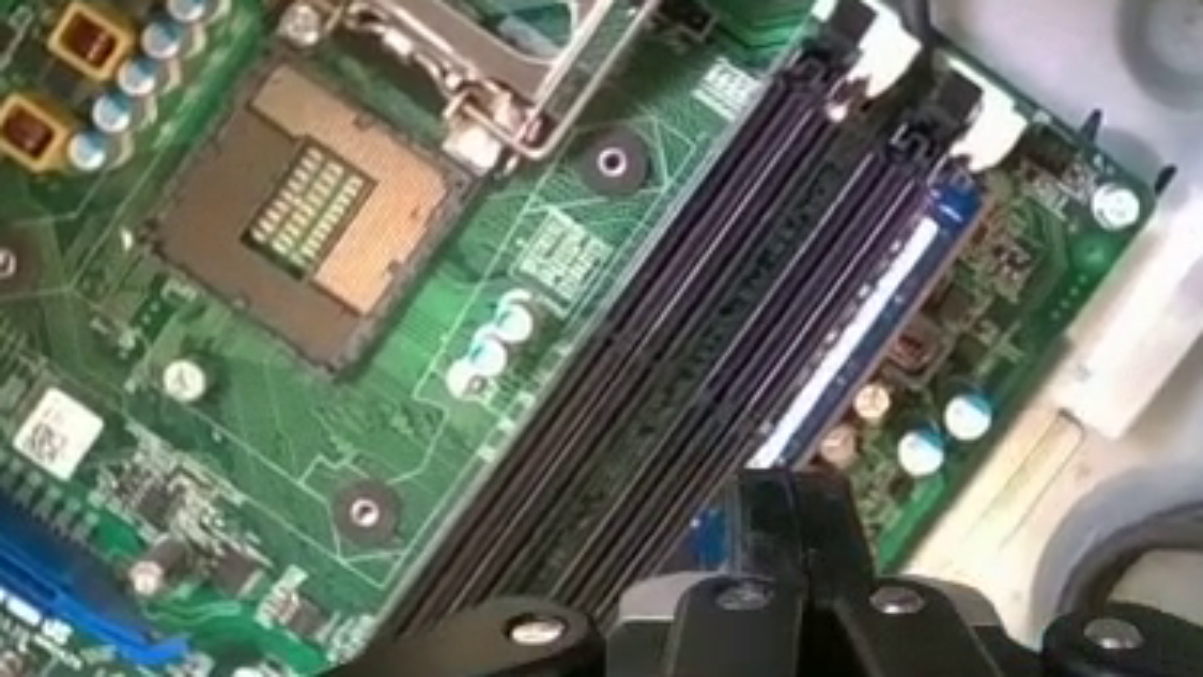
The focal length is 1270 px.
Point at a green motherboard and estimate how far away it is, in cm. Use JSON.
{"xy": [59, 348], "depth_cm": 21.6}
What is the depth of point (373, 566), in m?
0.221
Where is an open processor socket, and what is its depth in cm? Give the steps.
Location: (319, 226)
Opposite edges: (209, 142), (407, 283)
Apparent size = sqrt((407 - 209)^2 + (283 - 142)^2) = 243 px
Actual size ≈ 4.1 cm
Distance = focal length * actual size / apparent size = 1270 * 4.1 / 243 = 21.4 cm
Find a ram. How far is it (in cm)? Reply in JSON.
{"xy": [854, 335], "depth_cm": 19.0}
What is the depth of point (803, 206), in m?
0.210
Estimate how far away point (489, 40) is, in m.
0.203
